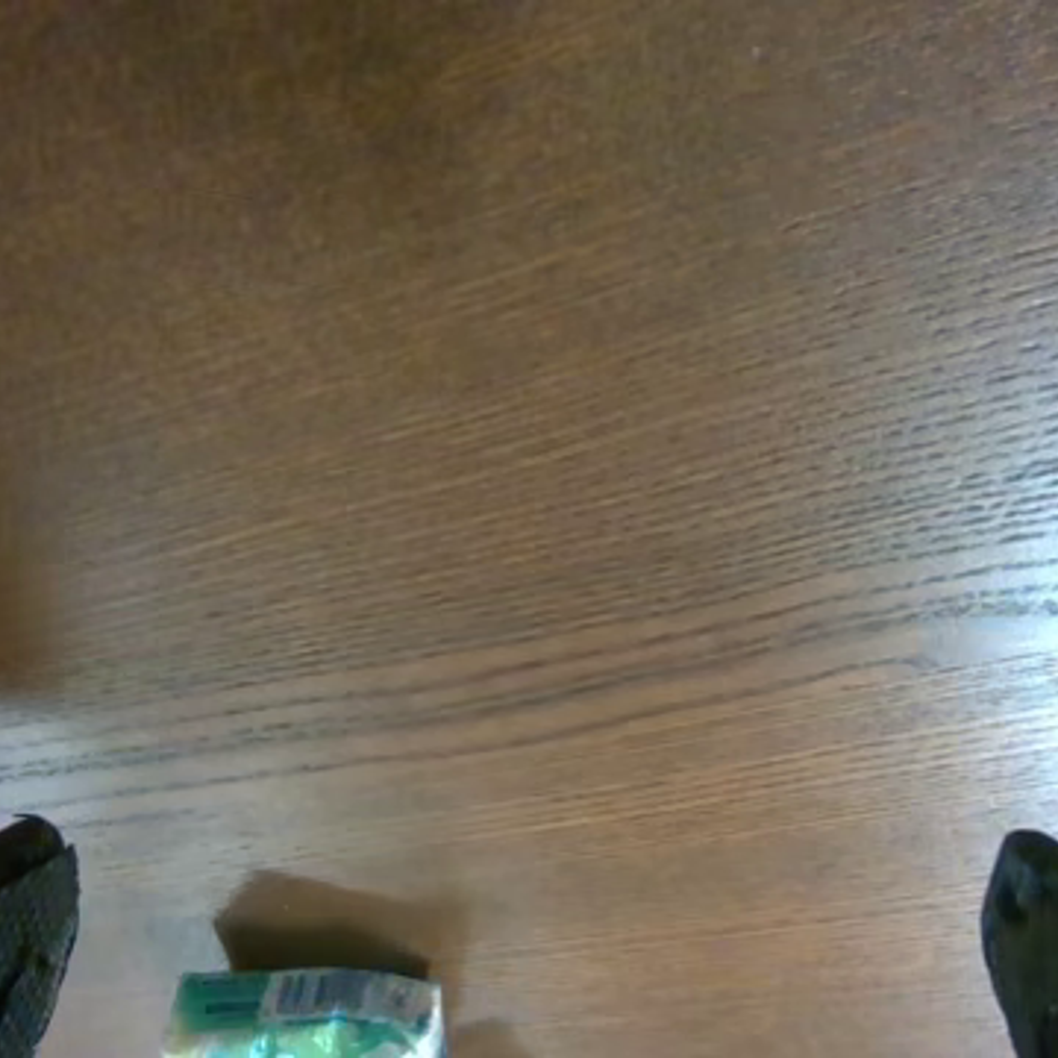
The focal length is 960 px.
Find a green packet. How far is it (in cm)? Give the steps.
Location: (295, 1012)
Edge pixels: (171, 1013), (439, 1013)
Size in the image = 439 - 171 = 268 px
True size ≈ 7.3 cm
Distance = focal length * true size / size in the image = 960 * 7.3 / 268 = 26.1 cm
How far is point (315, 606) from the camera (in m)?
0.212
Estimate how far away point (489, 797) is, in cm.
23.2
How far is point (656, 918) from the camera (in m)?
0.244
